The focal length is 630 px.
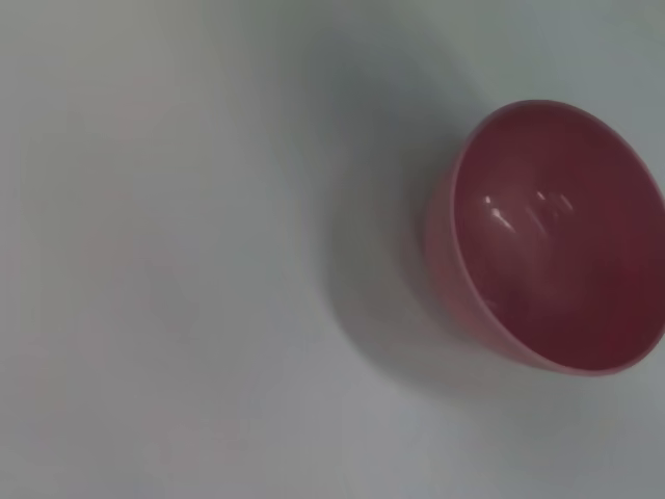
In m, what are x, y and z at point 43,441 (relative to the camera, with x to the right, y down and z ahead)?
(-0.121, 0.077, 0.269)

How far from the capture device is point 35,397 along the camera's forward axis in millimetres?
270

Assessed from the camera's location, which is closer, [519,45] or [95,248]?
[95,248]

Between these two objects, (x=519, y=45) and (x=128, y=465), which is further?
(x=519, y=45)

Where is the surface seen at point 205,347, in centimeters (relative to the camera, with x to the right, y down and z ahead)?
(-5.8, 4.2, 29.3)

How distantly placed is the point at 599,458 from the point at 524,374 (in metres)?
0.067

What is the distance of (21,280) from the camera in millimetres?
272

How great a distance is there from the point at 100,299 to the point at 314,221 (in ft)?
0.345

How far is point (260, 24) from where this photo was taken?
1.031ft

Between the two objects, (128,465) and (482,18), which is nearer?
(128,465)

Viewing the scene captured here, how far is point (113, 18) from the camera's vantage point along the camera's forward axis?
294 mm

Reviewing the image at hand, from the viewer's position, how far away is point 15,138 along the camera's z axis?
0.907 feet

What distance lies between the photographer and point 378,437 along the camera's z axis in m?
0.315

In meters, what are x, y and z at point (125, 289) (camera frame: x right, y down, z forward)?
(-0.092, 0.015, 0.285)

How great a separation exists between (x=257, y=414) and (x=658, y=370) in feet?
0.781

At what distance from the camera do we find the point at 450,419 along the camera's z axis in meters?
0.328

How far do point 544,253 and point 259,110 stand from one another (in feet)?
0.569

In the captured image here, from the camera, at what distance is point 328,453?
1.003ft

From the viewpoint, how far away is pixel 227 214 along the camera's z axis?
0.301 meters

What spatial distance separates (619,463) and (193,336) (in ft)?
0.814

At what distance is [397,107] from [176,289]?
14.7 cm
